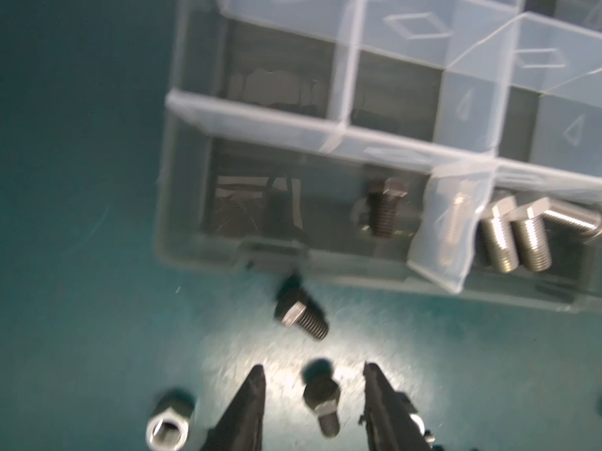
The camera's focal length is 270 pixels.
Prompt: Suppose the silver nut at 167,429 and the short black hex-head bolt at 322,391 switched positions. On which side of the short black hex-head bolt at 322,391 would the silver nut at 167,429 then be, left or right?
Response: right

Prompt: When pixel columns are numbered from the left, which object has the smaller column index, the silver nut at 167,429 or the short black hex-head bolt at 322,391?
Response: the silver nut

